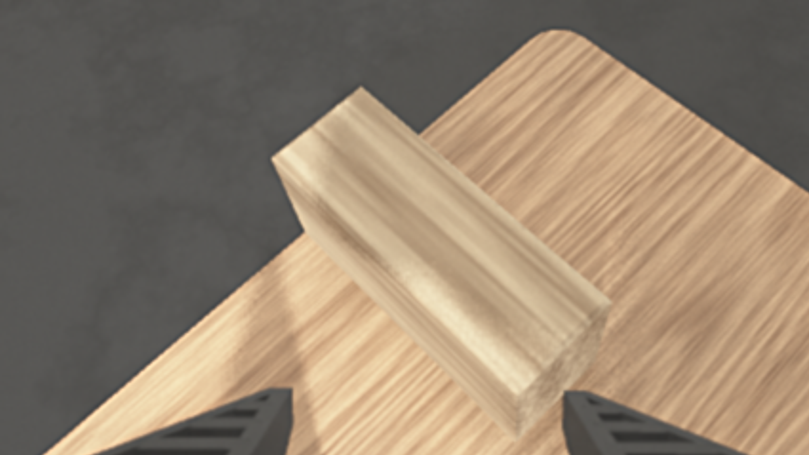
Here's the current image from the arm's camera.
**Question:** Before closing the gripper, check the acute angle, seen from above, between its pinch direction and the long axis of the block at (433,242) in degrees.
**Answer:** about 46°

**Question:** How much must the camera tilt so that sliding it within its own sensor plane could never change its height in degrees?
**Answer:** about 27°

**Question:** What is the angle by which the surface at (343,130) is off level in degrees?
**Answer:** about 0°

